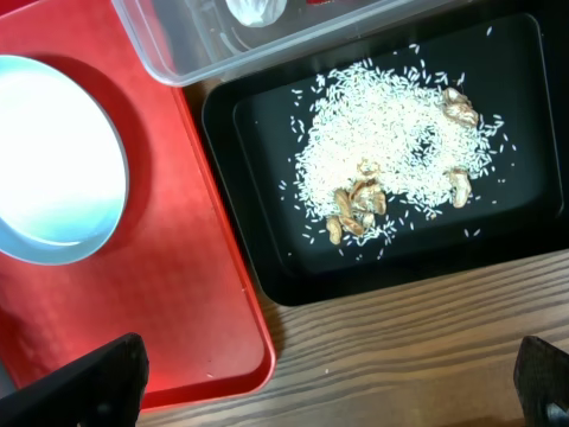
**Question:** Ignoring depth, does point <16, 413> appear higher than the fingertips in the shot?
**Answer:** no

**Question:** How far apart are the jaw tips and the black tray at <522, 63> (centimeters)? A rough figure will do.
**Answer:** roughly 28 cm

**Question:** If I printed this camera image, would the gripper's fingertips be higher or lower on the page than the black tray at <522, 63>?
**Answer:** lower

